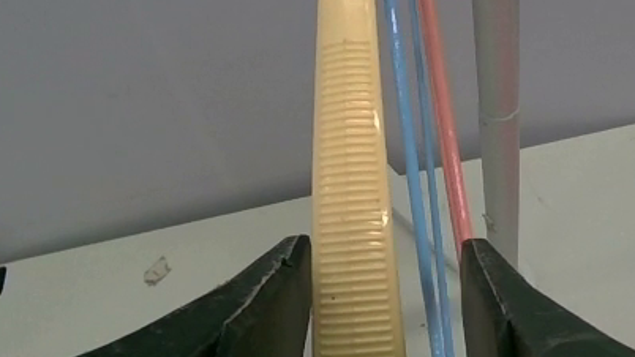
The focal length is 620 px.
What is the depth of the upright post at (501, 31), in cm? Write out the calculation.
True size ≈ 2.0 cm
Opposite edges: (474, 31), (518, 31)
Size in pixels = 518 - 474 = 44 px
Depth = focal length × true size / size in pixels = 620 × 2.0 / 44 = 28.2 cm
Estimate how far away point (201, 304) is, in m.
0.102
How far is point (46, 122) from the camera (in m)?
0.514
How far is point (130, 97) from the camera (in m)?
0.514
